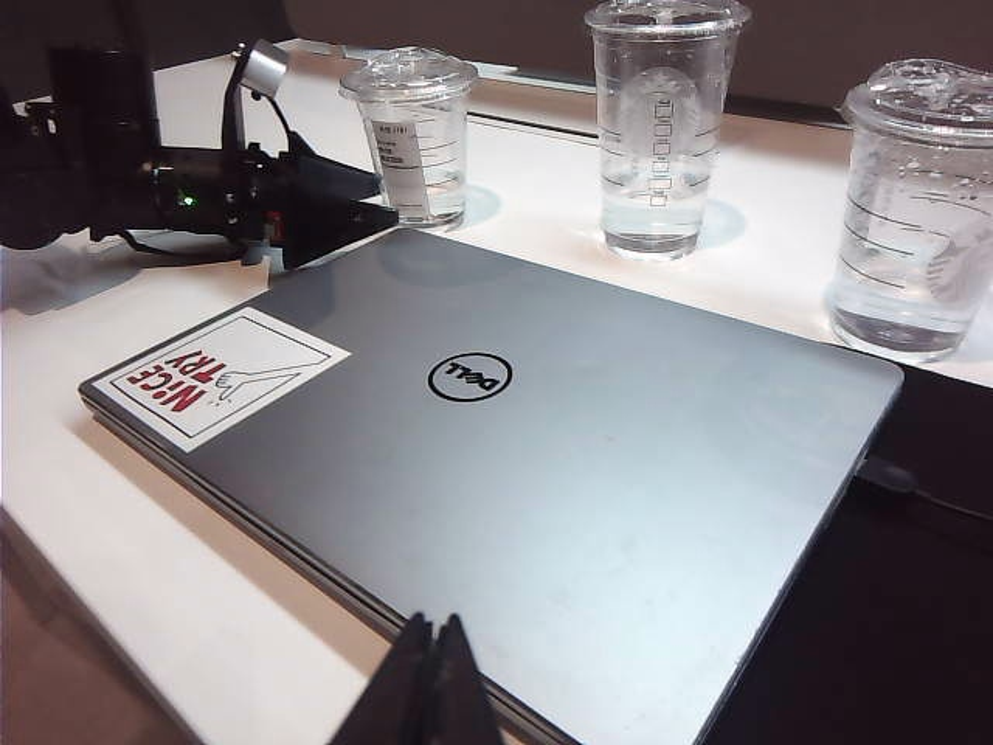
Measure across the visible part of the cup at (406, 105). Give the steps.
Actual size ≈ 11.7 cm
Opposite edges: (396, 209), (412, 46)
Size in pixels = √((412 − 396)² + (209 − 46)²) = 164 px
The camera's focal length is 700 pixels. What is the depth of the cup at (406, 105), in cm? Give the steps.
Depth = focal length × actual size / size in pixels = 700 × 11.7 / 164 = 49.9 cm
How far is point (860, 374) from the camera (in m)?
0.315
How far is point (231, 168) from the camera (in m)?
0.452
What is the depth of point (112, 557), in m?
0.281
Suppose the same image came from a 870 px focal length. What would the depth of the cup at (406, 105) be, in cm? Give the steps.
Depth = focal length × actual size / size in pixels = 870 × 11.7 / 164 = 62.1 cm
